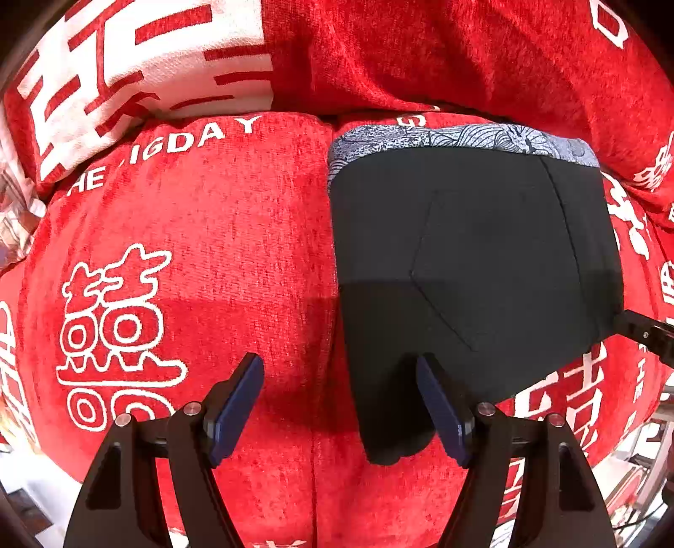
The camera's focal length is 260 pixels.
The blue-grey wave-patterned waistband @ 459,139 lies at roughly 14.6 cm from the camera.
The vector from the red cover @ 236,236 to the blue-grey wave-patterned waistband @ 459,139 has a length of 18.1 cm.
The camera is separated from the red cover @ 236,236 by 19.1 cm.
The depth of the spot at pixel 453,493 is 15.8 cm.
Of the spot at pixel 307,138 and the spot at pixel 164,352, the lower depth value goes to the spot at pixel 164,352.
